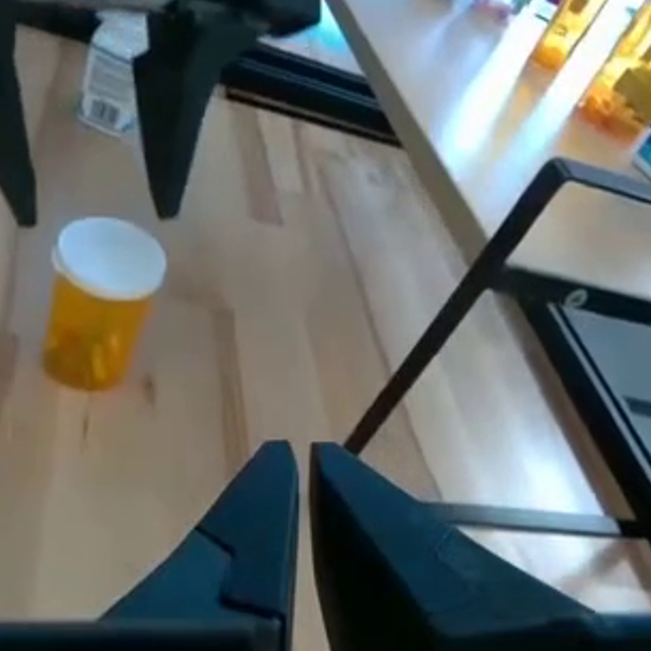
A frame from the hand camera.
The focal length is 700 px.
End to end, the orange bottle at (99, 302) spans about 3 in.
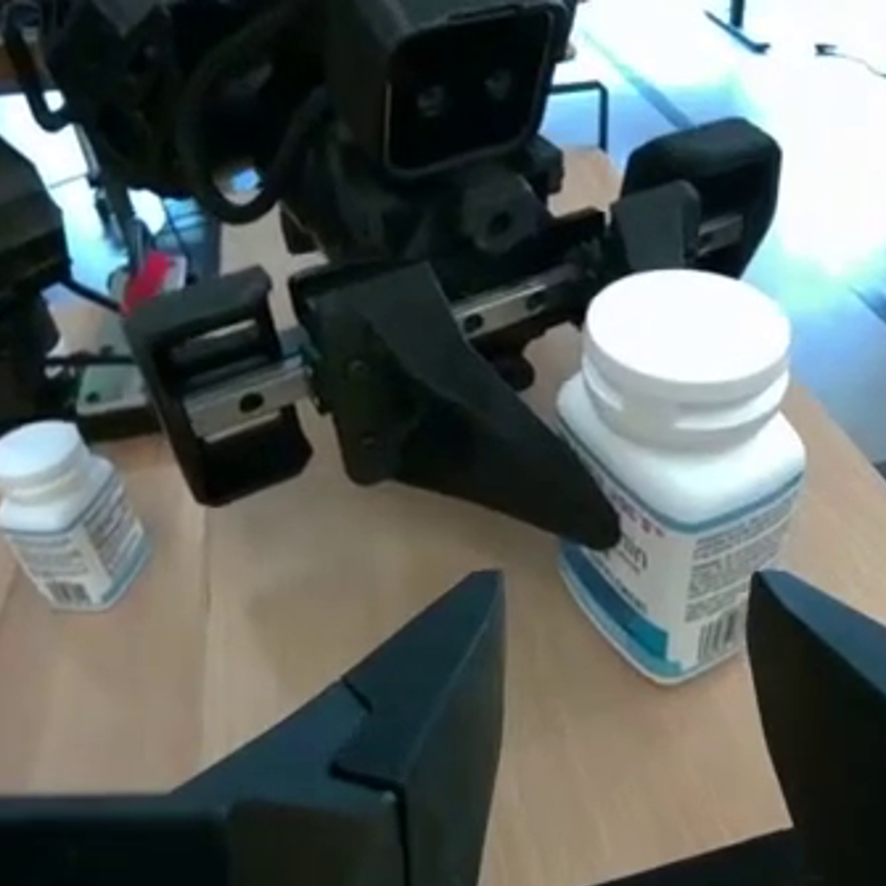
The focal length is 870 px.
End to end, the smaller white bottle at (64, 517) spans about 4 in.
